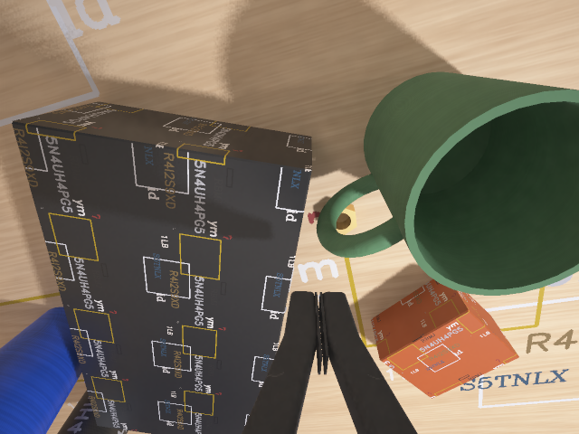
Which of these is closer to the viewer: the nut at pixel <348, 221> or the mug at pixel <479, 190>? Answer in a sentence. The nearer to the camera, of the nut at pixel <348, 221> and the mug at pixel <479, 190>, is the mug.
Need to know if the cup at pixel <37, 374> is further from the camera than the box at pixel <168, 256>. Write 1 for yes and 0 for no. 1
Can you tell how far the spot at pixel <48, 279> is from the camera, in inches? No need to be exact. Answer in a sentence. The spot at pixel <48, 279> is at a depth of 10 in.
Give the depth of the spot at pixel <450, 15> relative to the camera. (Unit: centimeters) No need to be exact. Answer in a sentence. The camera is separated from the spot at pixel <450, 15> by 15 cm.
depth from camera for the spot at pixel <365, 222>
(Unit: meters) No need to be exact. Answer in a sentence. The distance from the camera to the spot at pixel <365, 222> is 0.21 m.
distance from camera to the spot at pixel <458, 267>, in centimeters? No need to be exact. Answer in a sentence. The camera is separated from the spot at pixel <458, 267> by 13 cm.
